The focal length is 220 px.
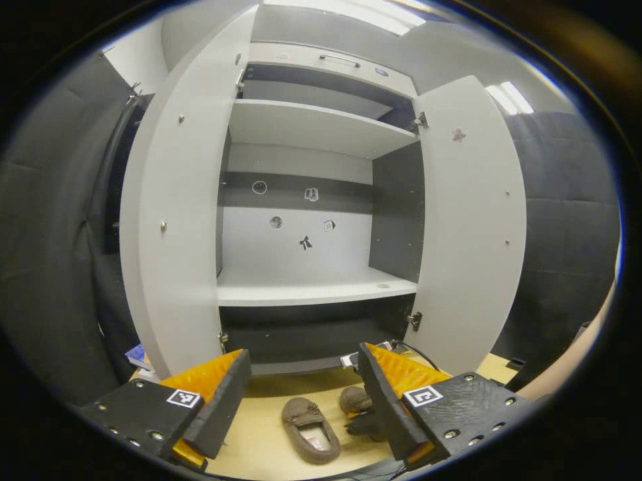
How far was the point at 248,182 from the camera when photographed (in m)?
0.55

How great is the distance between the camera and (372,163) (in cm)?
66.7

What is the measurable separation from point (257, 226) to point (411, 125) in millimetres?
564

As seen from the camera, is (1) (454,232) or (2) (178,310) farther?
(1) (454,232)

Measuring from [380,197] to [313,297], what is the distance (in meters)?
0.43

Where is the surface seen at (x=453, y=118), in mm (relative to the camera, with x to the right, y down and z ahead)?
(335, -334, 363)

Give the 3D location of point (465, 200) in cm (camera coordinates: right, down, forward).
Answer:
(31.5, -9.9, 37.9)

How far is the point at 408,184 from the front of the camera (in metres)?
0.55

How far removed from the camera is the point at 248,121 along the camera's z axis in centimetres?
43.2

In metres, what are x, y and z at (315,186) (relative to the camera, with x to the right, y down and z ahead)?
(-0.012, -0.182, 0.611)

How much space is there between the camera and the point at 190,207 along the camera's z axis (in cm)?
18.4

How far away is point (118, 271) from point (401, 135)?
1119 millimetres

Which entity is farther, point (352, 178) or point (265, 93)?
point (352, 178)

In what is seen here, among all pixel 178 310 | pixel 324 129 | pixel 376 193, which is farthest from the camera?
pixel 376 193

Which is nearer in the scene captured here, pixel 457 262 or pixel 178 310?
pixel 178 310

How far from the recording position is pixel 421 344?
0.45 metres

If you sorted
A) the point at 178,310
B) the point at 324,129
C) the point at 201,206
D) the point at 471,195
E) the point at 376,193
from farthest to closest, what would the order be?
the point at 376,193
the point at 324,129
the point at 471,195
the point at 201,206
the point at 178,310

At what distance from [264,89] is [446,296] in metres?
0.76

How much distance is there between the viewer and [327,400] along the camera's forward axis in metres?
0.38

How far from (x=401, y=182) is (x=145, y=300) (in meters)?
0.64

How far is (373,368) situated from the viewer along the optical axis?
0.344 feet

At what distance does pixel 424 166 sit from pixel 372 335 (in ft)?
1.80

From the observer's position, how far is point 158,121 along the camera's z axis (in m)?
0.08
